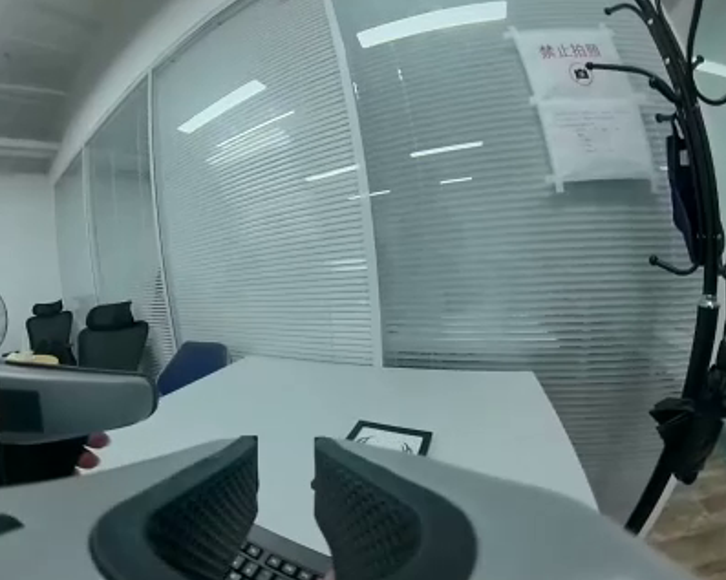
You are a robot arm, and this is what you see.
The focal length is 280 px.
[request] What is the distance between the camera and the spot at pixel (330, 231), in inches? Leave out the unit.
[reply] 35.6
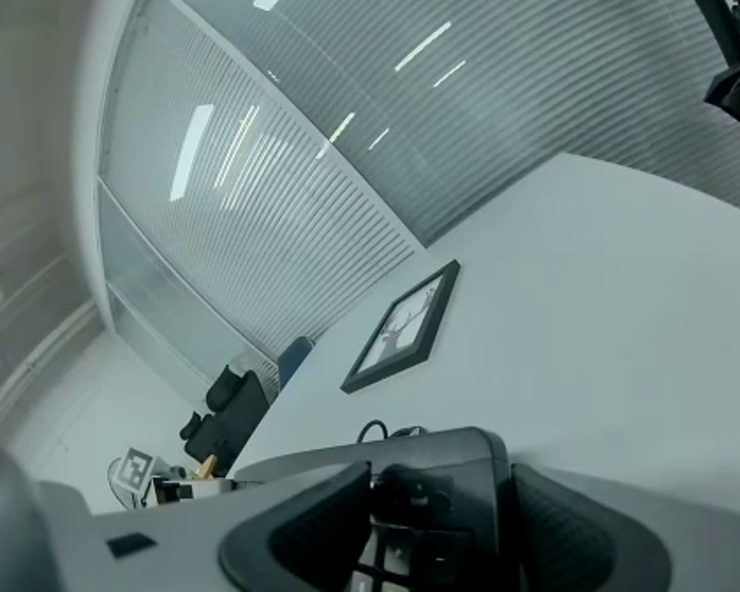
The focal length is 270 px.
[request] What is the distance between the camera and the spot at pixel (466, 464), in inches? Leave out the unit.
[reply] 3.3
